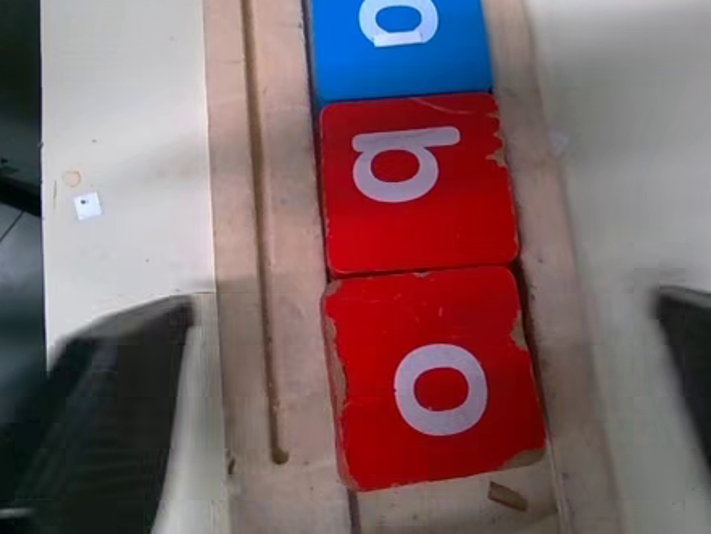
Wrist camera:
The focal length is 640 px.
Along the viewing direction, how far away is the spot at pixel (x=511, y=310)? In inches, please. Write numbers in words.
four inches

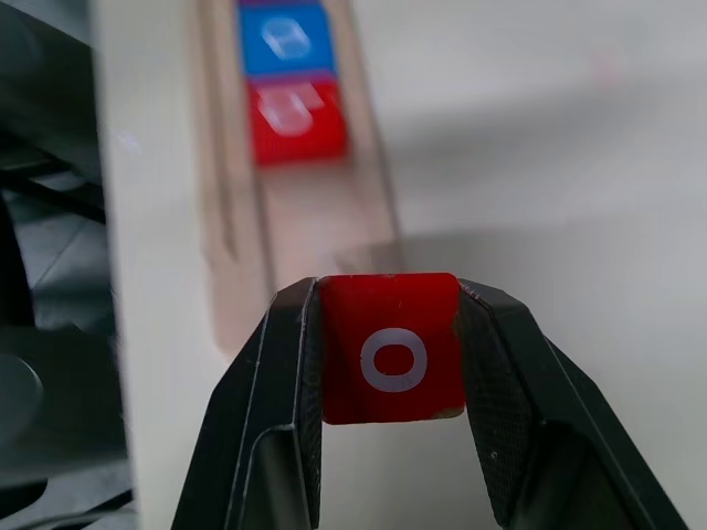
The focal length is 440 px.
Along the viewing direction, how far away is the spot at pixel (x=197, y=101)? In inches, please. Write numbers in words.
seven inches

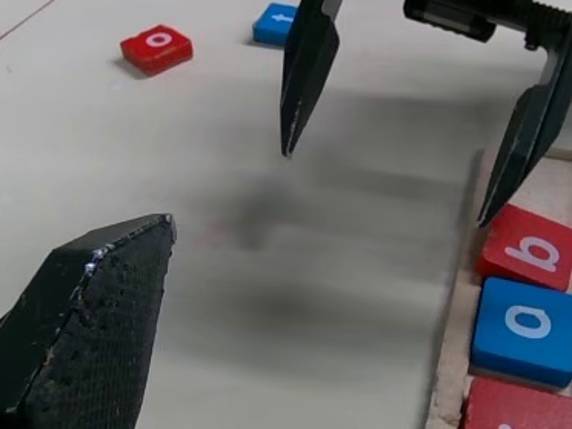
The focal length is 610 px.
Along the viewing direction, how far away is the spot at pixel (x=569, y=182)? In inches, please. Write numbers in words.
ten inches

